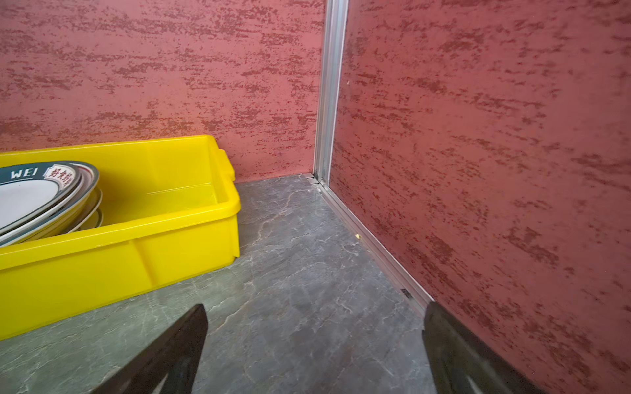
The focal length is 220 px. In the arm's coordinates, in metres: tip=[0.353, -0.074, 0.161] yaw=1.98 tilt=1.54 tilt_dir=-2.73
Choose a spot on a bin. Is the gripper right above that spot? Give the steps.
Bin: at (178, 191)
Spot straight below the gripper: below the image
Error right in the image ~ -0.251 m
Error up in the image ~ 0.307 m
Image right, in the arm's axes = (cos(yaw), sin(yaw)) = (cos(1.98), sin(1.98)) = (-0.398, 0.917)
Image up, in the arm's axes = (-sin(yaw), cos(yaw)) = (-0.917, -0.398)
Move = error right * image right + error up * image up = -0.251 * (-0.398, 0.917) + 0.307 * (-0.917, -0.398) = (-0.182, -0.352) m
New position = tip + move = (0.353, -0.074) + (-0.182, -0.352) = (0.171, -0.426) m
Length of the move = sqrt((-0.182)**2 + (-0.352)**2) = 0.396 m
Lined up (within 0.02 m)? 0.396 >= 0.02, so no
